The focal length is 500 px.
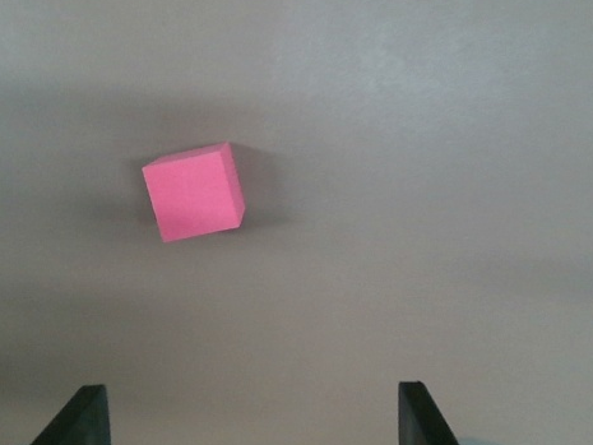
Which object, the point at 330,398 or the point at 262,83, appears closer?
the point at 262,83

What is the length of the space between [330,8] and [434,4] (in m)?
0.082

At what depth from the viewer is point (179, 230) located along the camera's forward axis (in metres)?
0.361

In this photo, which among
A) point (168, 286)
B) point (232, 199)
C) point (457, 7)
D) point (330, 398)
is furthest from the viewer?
point (330, 398)

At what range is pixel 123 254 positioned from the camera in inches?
17.27

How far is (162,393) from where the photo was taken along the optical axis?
47.7cm

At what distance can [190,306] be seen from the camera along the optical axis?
45.3cm

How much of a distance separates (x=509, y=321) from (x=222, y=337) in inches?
10.50

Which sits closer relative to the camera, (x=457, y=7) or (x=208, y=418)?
(x=457, y=7)

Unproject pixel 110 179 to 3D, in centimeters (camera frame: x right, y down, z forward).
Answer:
(-16.0, -3.7, 42.0)

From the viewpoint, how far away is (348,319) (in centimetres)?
45.8

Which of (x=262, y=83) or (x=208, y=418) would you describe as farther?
(x=208, y=418)

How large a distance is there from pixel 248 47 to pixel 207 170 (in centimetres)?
11.5

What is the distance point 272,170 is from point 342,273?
112 millimetres

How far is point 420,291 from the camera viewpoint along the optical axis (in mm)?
452

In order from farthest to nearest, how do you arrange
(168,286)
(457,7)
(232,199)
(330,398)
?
(330,398)
(168,286)
(457,7)
(232,199)

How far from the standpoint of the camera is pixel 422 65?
39.8cm

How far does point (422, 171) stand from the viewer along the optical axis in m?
0.422

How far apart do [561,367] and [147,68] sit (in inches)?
18.31

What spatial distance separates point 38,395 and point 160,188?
0.902ft

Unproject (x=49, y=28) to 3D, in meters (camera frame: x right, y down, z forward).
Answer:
(-0.199, -0.156, 0.386)

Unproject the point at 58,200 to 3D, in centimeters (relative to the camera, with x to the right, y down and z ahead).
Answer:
(-20.8, -1.9, 42.4)

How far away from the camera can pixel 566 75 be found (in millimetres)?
402
